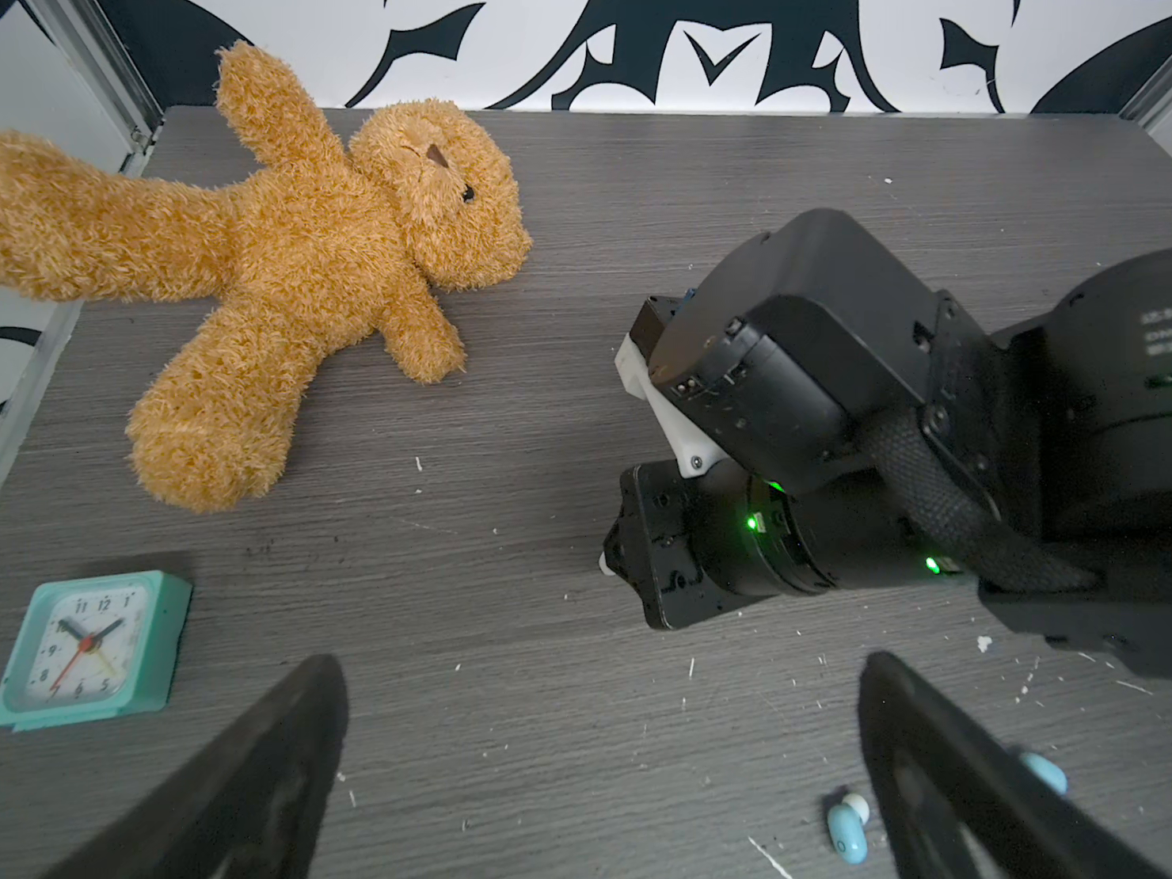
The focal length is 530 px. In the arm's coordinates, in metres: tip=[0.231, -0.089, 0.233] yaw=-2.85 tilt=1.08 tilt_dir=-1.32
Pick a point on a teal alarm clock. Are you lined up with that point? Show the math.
Teal alarm clock: pixel (91, 649)
Where the gripper would land if lowered straight down: (554, 751)
Offset right in the picture ≈ -0.231 m
Offset up in the picture ≈ 0.039 m
Picture right, in the arm's axes = (cos(yaw), sin(yaw)) = (cos(-2.85), sin(-2.85)) = (-0.958, -0.287)
Picture up, in the arm's axes = (-sin(yaw), cos(yaw)) = (0.287, -0.958)
Move = offset right · picture right + offset up · picture up = -0.231 · (-0.958, -0.287) + 0.039 · (0.287, -0.958) = (0.232, 0.029) m
Target = tip + move = (0.231, -0.089) + (0.232, 0.029) = (0.463, -0.060) m
Distance to move = √(0.232² + 0.029²) = 0.234 m
Lined up (within 0.02 m)? 0.234 ≥ 0.02, so no
